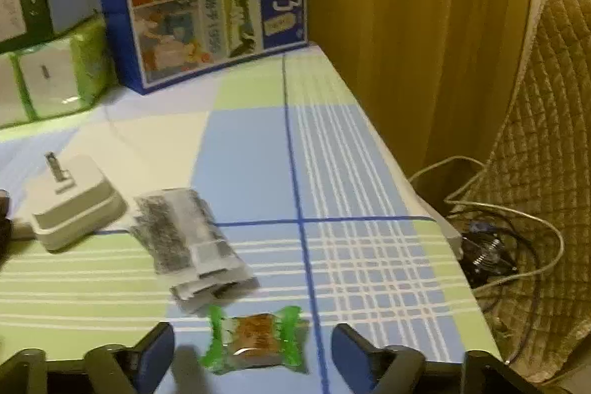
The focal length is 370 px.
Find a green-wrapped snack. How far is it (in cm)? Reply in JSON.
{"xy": [257, 340], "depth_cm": 15.6}
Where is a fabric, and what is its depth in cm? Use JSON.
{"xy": [559, 146], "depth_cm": 44.4}
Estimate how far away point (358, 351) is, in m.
0.103
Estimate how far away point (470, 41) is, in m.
0.554
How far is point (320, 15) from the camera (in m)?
0.530
